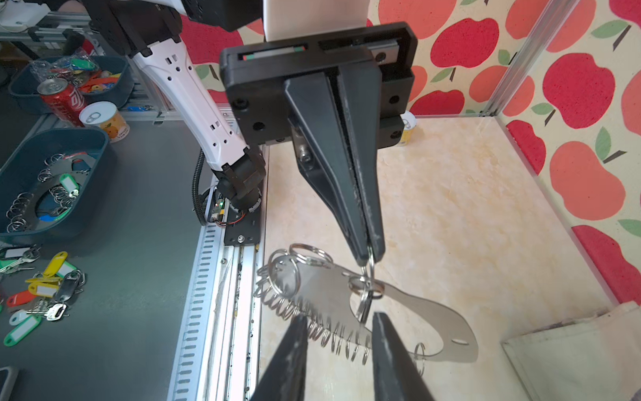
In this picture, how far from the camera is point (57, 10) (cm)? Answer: 97.6
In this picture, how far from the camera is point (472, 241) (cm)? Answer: 58.1
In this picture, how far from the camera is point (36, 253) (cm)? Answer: 55.1
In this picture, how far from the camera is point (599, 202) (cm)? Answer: 55.6
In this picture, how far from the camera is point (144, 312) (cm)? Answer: 50.5
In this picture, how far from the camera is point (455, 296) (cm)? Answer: 52.2
